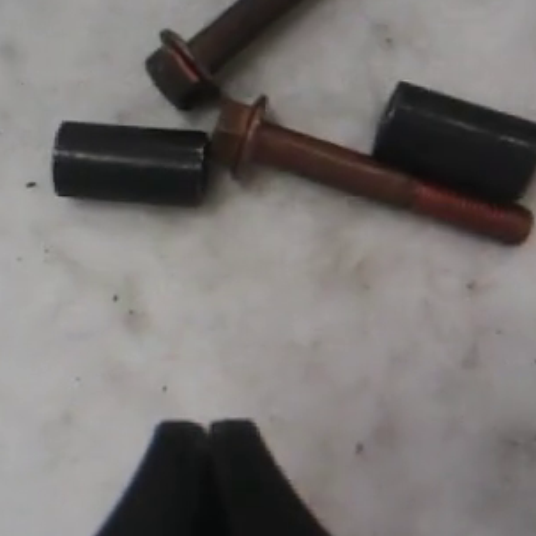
Prompt: What distance is there between the bare copper bolt at column 186, row 68 and the short black metal sleeve at column 103, row 161, in m? Just the number.
Response: 0.028

Prompt: Roughly how long would you say the short black metal sleeve at column 103, row 161 is, in m? Just the number.
Response: 0.035

Prompt: Grasp planning: width of the short black metal sleeve at column 103, row 161, in m? Just the number.
Response: 0.016

